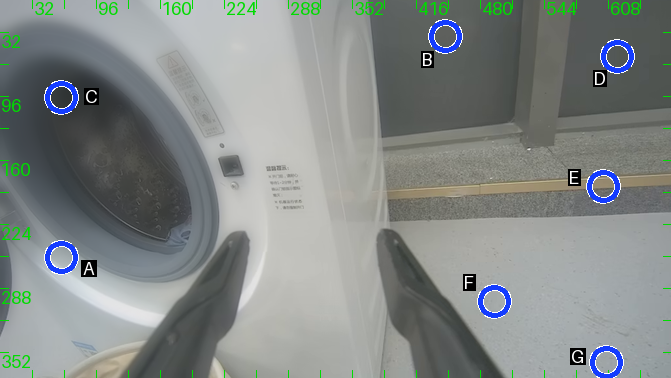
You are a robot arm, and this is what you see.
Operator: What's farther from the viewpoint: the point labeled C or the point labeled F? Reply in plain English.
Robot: The point labeled F, by depth.
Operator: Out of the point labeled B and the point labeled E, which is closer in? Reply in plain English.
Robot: The closer one is the point labeled E.
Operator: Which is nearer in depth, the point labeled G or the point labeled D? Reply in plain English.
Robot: The point labeled G is closer.
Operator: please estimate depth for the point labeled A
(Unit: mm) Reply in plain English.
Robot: About 479 mm from the camera.
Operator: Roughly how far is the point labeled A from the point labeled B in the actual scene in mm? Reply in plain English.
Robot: approx 1153 mm
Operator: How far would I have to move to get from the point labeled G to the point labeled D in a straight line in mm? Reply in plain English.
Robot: About 907 mm apart.
